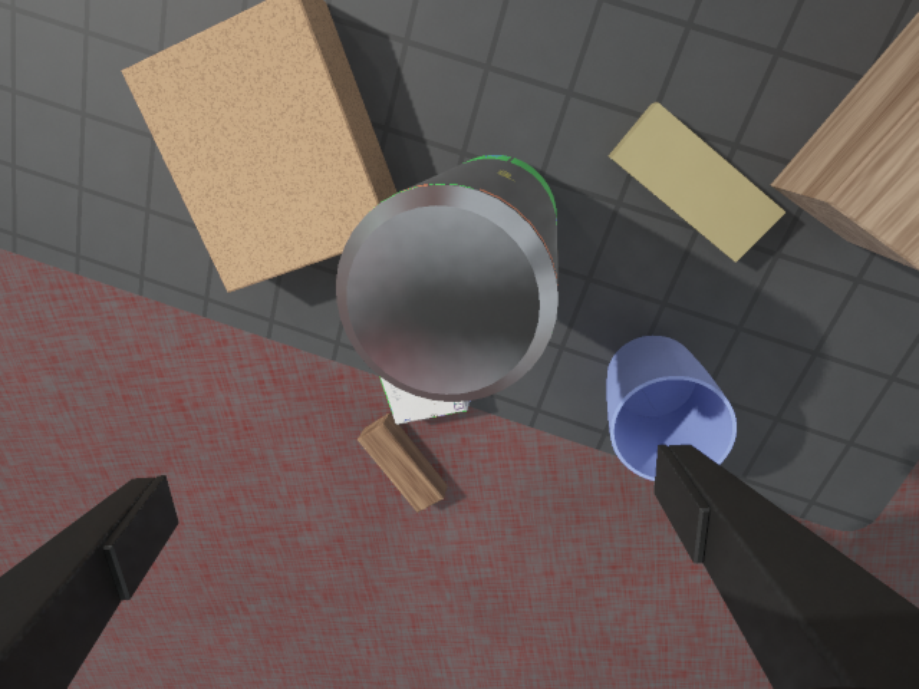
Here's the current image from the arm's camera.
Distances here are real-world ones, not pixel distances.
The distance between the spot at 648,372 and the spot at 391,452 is 13 centimetres.
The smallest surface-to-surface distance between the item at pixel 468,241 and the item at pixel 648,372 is 5 centimetres.
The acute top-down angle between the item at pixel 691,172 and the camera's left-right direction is 37°.
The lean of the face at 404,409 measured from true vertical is 90°.
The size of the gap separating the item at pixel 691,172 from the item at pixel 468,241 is 3 centimetres.
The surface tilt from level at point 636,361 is 87°.
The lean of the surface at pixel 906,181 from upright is 90°.
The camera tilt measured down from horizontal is 68°.
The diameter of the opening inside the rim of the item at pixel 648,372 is 4 centimetres.
